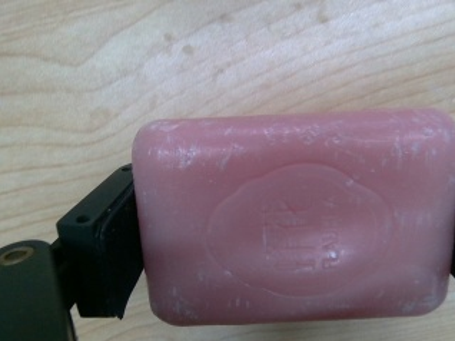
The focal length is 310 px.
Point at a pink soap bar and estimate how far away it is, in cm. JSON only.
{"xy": [296, 205], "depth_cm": 7.2}
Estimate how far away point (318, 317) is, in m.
0.079
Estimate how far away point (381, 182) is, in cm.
7.1
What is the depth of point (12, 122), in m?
0.120
